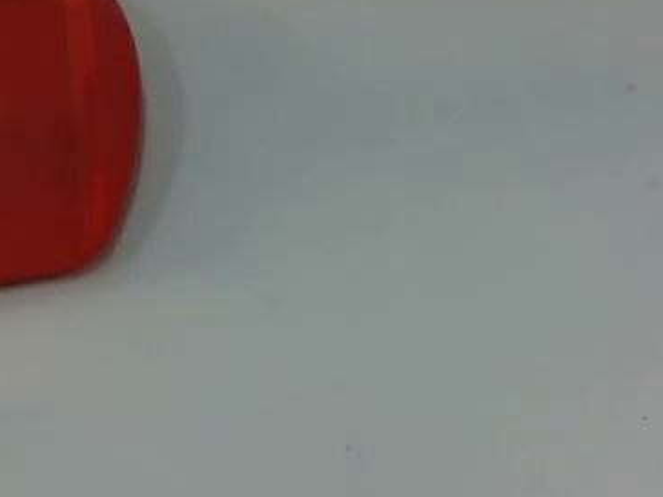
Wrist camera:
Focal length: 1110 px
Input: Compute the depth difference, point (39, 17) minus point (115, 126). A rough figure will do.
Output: 9 centimeters
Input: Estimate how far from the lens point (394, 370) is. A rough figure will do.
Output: 49 centimeters
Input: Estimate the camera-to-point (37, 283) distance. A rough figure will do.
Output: 53 centimeters
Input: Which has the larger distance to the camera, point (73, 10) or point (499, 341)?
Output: point (73, 10)
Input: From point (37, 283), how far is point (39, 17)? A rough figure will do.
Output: 21 centimeters
